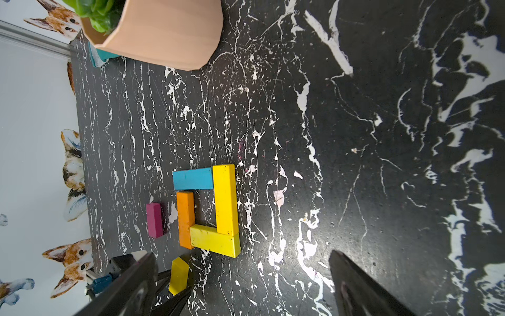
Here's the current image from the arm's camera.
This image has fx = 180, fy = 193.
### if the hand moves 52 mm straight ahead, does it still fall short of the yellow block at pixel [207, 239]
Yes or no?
yes

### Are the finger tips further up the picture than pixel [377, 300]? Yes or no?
yes

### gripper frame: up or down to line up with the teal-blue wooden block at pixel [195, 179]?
down

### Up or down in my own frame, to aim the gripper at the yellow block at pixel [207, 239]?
down

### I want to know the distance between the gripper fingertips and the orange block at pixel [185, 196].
219 mm

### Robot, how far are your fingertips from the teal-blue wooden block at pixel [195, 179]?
196 mm

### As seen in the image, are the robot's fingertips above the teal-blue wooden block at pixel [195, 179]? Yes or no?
no

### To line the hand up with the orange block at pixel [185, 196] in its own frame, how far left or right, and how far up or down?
101 mm to the left; 92 mm down

